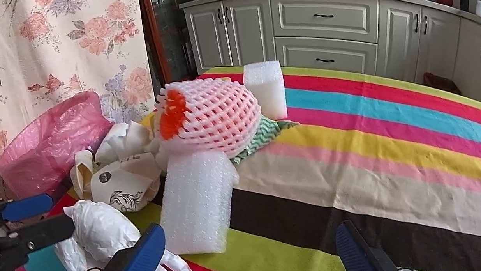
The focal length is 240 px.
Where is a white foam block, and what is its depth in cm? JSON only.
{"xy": [200, 182], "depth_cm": 18.9}
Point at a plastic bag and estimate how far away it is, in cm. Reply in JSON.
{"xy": [49, 136], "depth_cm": 25.0}
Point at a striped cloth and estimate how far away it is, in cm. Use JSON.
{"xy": [443, 178], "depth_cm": 20.7}
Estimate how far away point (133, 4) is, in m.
0.559
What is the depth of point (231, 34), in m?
1.700
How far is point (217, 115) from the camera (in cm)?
19.8
